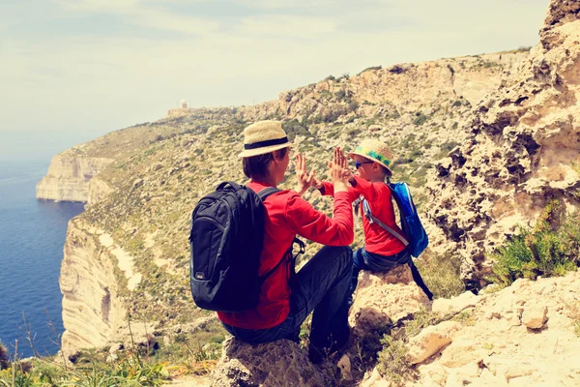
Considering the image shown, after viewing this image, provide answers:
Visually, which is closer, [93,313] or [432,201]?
[432,201]

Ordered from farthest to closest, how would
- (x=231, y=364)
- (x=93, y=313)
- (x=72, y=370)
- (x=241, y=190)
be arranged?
(x=93, y=313)
(x=72, y=370)
(x=231, y=364)
(x=241, y=190)

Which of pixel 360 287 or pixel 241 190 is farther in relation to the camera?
pixel 360 287

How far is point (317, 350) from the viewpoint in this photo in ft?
12.8

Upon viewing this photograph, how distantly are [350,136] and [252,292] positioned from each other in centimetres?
3144

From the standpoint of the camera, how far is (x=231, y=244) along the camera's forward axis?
287cm

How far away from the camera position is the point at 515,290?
3691 millimetres

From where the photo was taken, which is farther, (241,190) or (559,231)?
(559,231)

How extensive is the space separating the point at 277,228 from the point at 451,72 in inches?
1564

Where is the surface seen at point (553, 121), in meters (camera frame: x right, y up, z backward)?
(3.04, 0.83, -4.71)

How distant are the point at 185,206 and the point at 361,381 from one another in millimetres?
32581

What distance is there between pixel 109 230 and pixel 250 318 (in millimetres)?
37865

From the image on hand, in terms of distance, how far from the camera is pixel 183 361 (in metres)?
5.04

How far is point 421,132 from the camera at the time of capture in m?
30.7

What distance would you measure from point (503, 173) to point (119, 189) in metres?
50.6

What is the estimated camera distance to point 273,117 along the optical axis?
4988 cm

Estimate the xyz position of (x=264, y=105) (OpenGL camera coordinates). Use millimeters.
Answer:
(-3772, 12880, -60062)

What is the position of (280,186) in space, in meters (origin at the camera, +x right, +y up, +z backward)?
(-0.60, 0.48, -26.84)

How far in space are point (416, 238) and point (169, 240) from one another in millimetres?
28294

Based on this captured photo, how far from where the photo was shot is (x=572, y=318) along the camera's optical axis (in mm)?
3086

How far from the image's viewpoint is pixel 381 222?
445cm

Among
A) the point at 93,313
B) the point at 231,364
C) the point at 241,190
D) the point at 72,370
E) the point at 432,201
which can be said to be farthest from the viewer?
the point at 93,313

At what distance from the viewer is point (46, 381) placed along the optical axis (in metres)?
4.04
